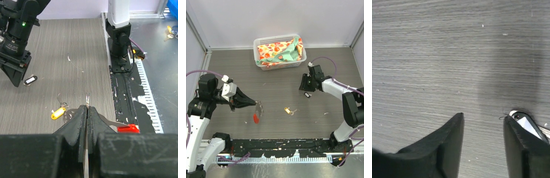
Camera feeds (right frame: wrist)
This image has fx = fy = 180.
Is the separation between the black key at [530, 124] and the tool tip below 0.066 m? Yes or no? yes
